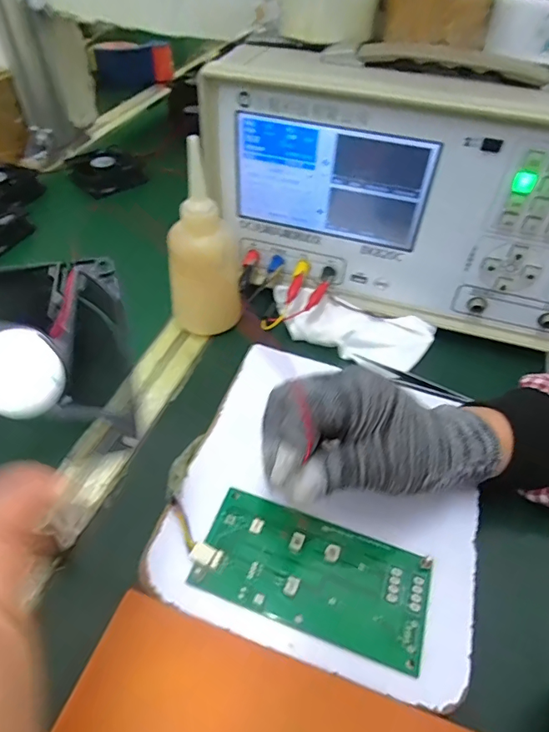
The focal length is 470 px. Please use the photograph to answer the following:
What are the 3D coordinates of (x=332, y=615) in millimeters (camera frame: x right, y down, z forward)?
(33, 142, 266)

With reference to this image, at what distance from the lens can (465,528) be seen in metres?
0.305

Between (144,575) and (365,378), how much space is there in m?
0.173

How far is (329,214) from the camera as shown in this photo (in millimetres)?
402

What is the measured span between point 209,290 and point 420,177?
189 millimetres

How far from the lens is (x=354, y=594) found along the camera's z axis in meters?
0.273

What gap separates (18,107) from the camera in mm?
625

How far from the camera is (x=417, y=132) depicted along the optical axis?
0.332 m

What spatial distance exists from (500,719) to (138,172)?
0.654 meters

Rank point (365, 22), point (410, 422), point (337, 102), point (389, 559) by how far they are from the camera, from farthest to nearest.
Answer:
1. point (365, 22)
2. point (337, 102)
3. point (389, 559)
4. point (410, 422)

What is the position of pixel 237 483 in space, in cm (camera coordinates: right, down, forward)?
(-2.5, 8.0, 31.8)

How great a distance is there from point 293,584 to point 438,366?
0.258 meters

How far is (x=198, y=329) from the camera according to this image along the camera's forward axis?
43.1cm

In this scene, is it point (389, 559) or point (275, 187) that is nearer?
point (389, 559)

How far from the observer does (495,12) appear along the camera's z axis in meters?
0.352

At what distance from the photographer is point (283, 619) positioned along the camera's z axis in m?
0.264

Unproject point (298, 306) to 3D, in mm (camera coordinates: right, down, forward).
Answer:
(23, -57, 452)

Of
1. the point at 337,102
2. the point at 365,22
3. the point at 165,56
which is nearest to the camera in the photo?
the point at 337,102

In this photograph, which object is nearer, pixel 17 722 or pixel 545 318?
pixel 17 722

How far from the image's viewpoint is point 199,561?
0.907 feet

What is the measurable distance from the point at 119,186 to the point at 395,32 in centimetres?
37.5

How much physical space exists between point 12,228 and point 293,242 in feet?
1.082

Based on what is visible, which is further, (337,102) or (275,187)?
(275,187)
